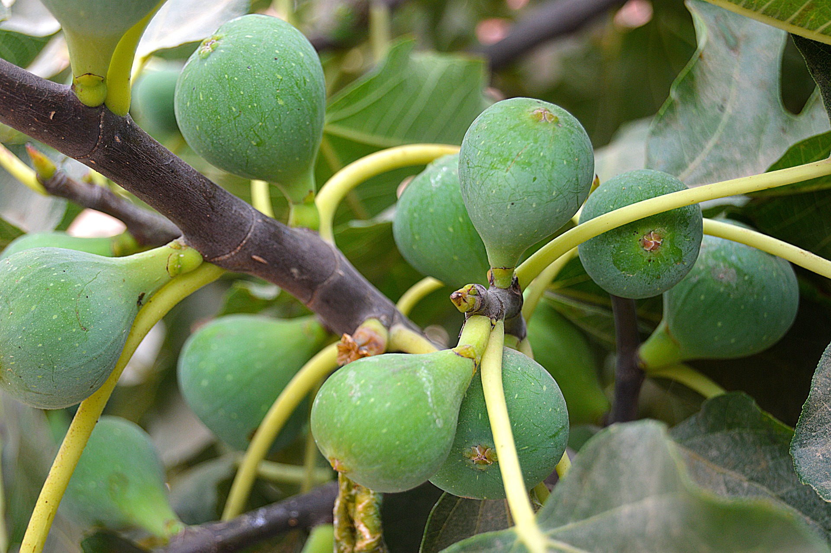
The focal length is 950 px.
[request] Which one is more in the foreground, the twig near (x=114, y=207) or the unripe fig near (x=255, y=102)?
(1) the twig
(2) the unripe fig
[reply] (2) the unripe fig
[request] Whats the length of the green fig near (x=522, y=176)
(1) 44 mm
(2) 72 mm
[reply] (1) 44 mm
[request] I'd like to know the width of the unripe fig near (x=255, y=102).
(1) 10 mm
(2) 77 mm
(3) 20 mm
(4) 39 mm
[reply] (4) 39 mm
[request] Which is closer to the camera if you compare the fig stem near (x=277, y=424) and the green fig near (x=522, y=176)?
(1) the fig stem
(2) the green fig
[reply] (2) the green fig
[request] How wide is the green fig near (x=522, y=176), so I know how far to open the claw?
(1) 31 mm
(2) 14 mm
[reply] (1) 31 mm
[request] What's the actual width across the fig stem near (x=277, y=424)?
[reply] 6 mm.
